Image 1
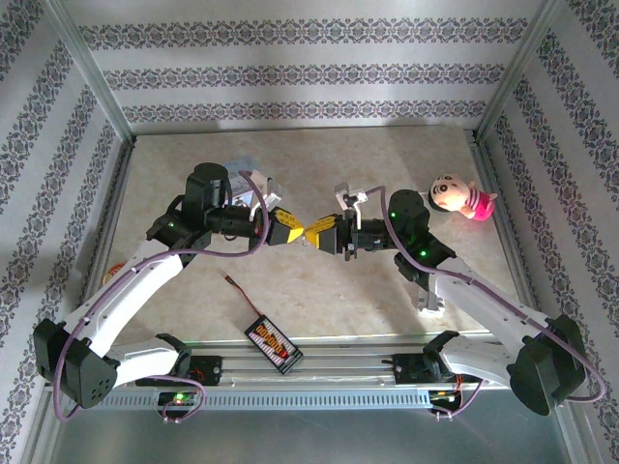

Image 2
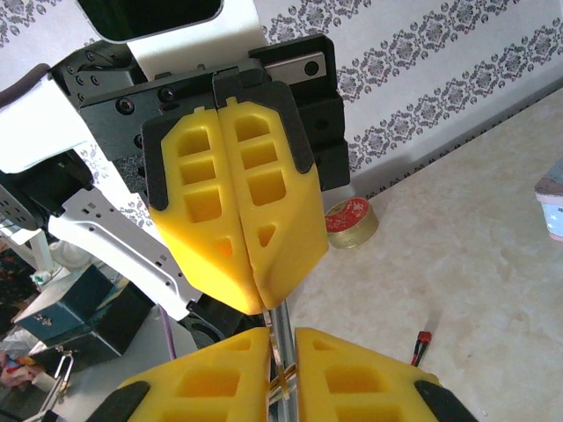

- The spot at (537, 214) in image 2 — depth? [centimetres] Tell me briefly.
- 45.0 cm, roughly.
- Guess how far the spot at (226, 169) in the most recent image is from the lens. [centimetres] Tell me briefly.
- That's 10.3 cm.
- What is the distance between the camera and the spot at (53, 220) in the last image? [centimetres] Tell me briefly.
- Roughly 37.5 cm.
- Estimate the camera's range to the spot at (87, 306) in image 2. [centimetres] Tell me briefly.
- Looks like 74.8 cm.
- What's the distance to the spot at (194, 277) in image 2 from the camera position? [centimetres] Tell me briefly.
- The spot at (194, 277) in image 2 sits about 10.4 cm away.
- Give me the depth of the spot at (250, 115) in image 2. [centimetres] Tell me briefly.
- Depth: 11.2 cm.
